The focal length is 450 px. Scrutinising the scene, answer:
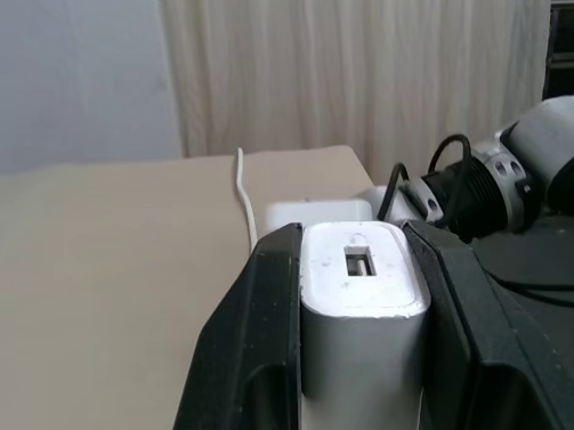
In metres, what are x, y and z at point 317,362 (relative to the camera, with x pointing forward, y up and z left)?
(0.075, -0.025, -0.005)

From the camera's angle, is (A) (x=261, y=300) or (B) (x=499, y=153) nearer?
(A) (x=261, y=300)

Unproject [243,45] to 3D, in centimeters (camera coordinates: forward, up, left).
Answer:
(137.3, 52.5, 13.1)

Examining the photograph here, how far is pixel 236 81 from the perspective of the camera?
142.5 centimetres

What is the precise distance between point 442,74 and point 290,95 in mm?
498

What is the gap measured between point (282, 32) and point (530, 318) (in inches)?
55.46

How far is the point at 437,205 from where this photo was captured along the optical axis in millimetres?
295

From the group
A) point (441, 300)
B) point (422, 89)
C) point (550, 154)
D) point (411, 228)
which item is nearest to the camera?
point (441, 300)

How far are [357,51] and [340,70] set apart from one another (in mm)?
75

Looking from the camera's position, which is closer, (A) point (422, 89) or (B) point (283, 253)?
(B) point (283, 253)

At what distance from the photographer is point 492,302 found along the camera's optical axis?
0.066m

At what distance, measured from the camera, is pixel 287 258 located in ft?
0.262

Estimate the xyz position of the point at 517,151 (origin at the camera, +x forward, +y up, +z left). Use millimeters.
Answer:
(301, 44, -160)

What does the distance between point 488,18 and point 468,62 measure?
143 millimetres

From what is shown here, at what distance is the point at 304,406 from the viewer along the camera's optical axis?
7.9cm

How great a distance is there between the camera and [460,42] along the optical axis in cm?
138.6

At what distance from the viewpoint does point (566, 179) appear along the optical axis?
27.8 cm

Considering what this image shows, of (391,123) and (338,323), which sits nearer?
(338,323)

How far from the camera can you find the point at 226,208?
1.738 ft

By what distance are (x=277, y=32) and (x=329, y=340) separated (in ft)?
4.603

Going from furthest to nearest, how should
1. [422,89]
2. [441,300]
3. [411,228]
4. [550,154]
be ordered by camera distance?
[422,89]
[550,154]
[411,228]
[441,300]

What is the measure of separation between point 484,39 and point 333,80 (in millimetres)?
508

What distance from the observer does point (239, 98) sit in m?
1.448
